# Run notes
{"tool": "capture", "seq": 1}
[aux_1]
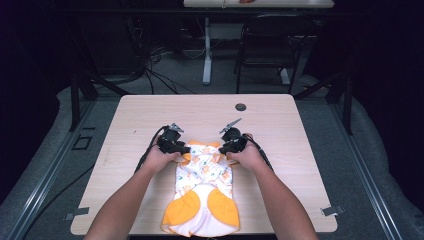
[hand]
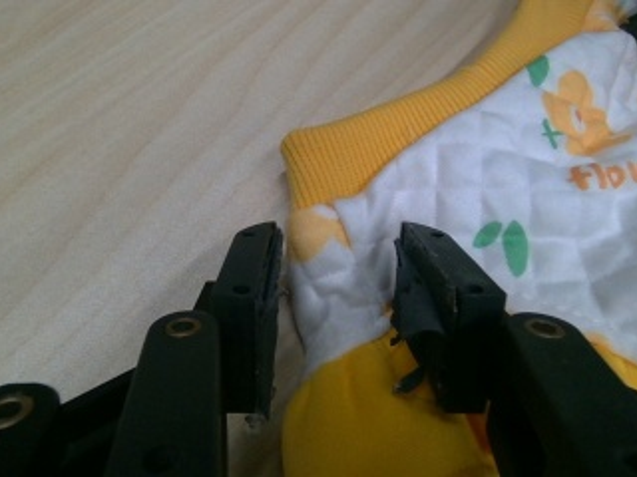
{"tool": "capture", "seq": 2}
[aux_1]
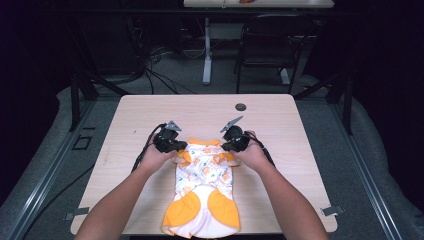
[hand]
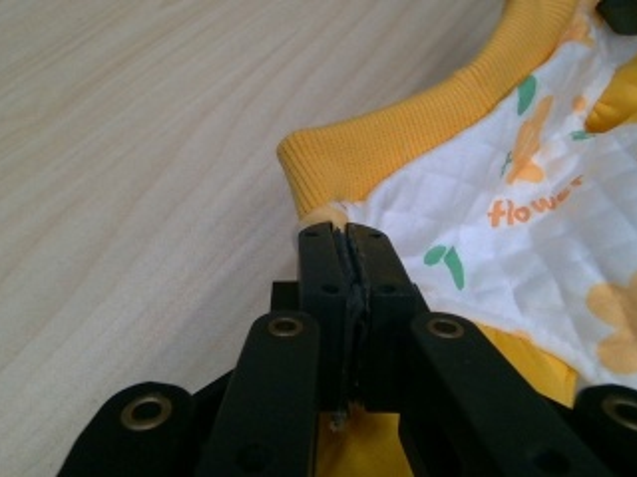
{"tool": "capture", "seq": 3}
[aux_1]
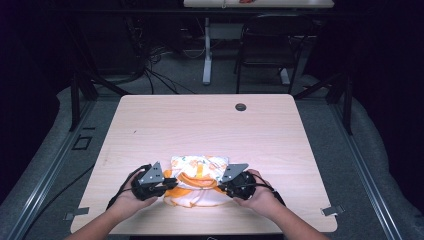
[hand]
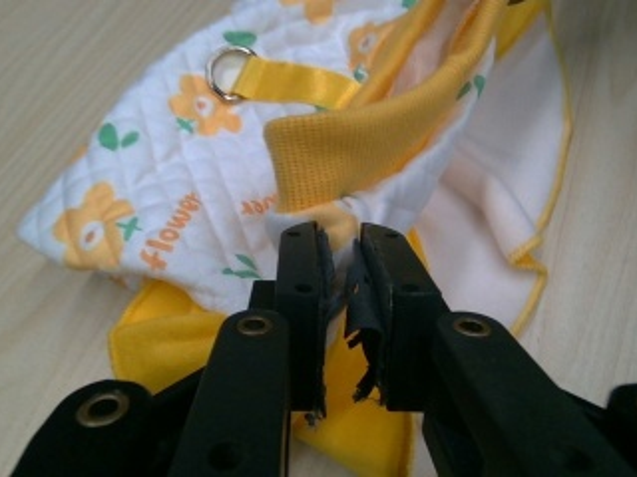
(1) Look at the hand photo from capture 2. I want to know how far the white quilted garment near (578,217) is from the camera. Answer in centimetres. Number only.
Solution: 14.2
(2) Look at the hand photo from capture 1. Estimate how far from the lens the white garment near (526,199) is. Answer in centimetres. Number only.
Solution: 9.4
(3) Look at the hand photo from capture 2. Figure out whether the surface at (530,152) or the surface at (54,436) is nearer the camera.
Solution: surface at (54,436)
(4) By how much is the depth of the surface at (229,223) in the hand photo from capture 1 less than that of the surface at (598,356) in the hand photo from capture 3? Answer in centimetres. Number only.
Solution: 3.0
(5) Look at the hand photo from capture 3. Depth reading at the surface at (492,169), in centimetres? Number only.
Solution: 18.7
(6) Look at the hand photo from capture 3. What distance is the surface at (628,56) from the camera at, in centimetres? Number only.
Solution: 21.5
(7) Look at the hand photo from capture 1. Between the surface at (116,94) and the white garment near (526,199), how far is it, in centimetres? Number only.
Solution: 11.7
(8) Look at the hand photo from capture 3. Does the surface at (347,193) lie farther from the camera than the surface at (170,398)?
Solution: Yes.
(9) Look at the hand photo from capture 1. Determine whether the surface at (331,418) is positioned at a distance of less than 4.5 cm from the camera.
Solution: No.
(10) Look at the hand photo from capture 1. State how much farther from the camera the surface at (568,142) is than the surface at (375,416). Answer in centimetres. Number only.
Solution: 3.1
